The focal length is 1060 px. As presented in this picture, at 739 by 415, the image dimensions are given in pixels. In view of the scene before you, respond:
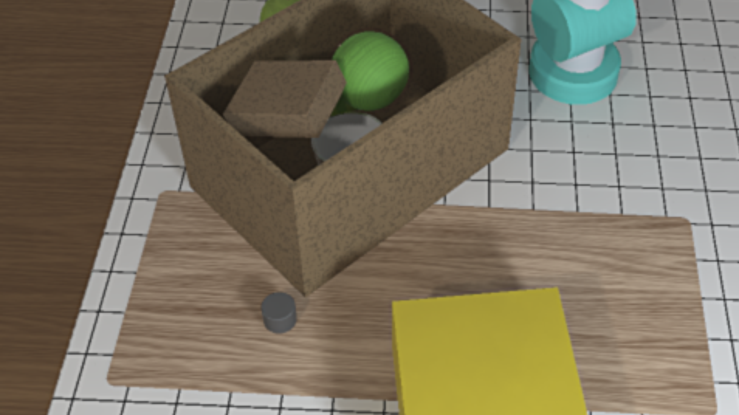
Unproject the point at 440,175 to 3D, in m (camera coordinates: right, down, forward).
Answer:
(0.076, -0.034, 1.133)

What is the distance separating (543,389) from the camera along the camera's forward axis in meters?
0.924

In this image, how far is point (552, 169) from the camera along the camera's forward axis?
46.84 inches

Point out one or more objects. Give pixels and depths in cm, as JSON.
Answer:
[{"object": "cylinder", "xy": [279, 313], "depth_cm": 104.7}, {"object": "box", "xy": [488, 394], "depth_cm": 92.2}]

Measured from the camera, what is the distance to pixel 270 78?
1061 millimetres

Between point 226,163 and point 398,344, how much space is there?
0.830ft

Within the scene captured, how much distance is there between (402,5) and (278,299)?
14.78 inches

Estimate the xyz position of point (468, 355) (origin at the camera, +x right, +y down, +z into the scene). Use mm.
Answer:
(88, 131, 947)

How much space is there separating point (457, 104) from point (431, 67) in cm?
17.2

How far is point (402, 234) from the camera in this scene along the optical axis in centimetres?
113.6

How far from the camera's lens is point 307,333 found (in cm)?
106.2

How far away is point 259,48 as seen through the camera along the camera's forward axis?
3.651 feet

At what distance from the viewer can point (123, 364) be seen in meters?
1.046

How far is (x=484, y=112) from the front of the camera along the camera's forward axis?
1.116 metres
